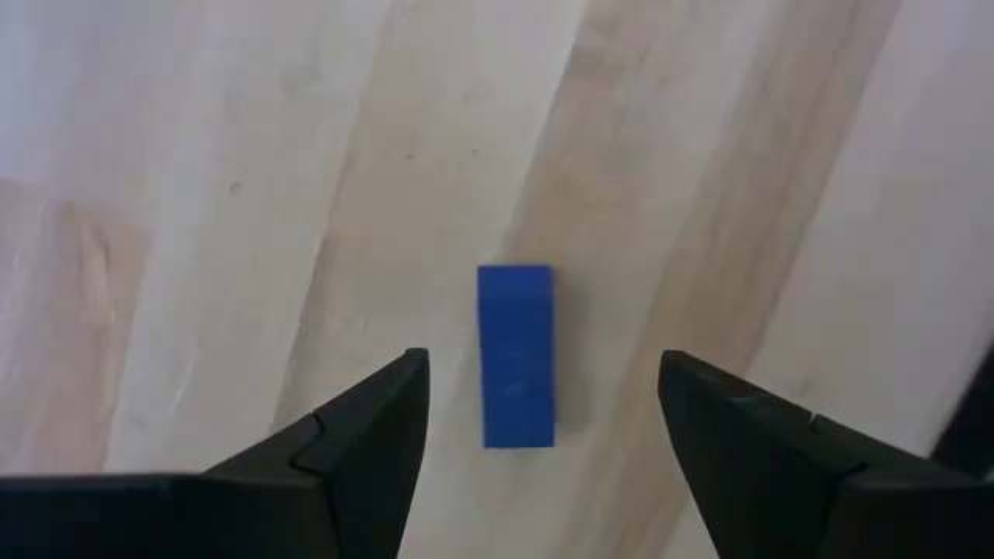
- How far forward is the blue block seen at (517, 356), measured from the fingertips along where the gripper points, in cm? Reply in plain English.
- The forward distance from the fingertips along the gripper's axis to the blue block seen at (517, 356) is 3.1 centimeters.
